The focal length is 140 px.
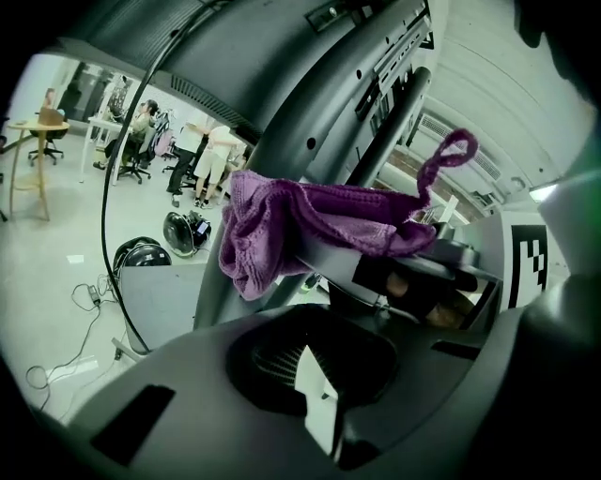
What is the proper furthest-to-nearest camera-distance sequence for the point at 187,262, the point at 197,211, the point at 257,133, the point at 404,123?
the point at 197,211, the point at 187,262, the point at 404,123, the point at 257,133

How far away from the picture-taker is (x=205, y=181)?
71.17 inches

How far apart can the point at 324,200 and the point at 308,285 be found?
1627mm

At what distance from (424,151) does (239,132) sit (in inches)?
103.57

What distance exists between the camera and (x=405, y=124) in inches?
9.18

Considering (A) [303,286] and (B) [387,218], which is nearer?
(B) [387,218]

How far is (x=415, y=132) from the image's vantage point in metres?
1.39

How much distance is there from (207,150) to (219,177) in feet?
1.45

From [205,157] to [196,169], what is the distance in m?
0.20

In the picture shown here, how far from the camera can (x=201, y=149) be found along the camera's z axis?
5.436 ft

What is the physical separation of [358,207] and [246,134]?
17.5cm

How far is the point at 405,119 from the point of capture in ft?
0.74

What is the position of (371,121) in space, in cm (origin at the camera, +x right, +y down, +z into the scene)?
(21.4, -36.4, 34.8)

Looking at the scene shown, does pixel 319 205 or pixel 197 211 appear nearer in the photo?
pixel 319 205

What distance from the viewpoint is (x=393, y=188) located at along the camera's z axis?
1914 millimetres

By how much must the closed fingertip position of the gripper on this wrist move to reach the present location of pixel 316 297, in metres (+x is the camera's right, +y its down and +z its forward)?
(0.164, 0.724, 1.605)

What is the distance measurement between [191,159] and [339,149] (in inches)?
90.19

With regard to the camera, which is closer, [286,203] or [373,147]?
[286,203]

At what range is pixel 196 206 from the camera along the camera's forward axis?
6.043 ft

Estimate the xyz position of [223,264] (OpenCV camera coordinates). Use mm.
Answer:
(-62, 22, 101)

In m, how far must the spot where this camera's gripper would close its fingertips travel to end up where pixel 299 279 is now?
0.23

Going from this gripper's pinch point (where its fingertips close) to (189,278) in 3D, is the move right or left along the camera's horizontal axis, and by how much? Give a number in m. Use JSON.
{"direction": "left", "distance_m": 0.331}

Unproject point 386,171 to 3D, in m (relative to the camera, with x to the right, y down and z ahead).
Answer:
(1.083, -0.860, 1.604)

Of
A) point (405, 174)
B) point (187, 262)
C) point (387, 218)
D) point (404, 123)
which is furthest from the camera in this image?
point (405, 174)

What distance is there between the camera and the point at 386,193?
0.08 meters

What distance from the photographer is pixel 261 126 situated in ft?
0.46

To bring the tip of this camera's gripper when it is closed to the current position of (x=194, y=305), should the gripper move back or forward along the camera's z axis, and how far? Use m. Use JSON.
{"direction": "forward", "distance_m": 0.168}
